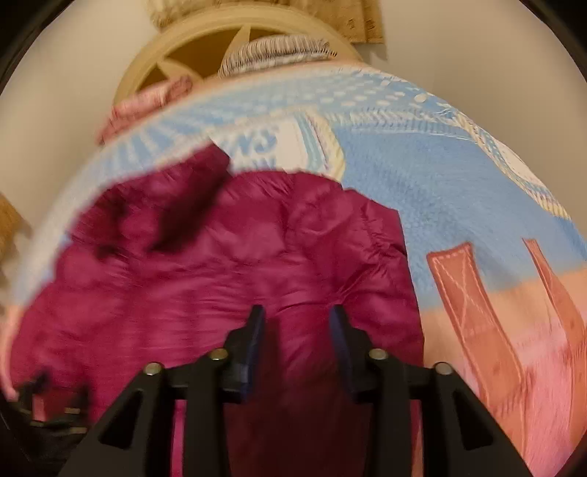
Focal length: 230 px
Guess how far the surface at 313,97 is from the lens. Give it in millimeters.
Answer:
The camera is 414 millimeters from the surface at 313,97.
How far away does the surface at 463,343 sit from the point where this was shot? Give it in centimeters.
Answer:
Approximately 11.0 centimeters.
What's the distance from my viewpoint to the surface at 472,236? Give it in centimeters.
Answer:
The camera is 15.5 centimeters from the surface at 472,236.
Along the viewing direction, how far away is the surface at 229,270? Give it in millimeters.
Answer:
It's 161 millimeters away.
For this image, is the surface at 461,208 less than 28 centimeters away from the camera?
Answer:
yes
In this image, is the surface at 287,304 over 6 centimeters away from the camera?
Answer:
yes
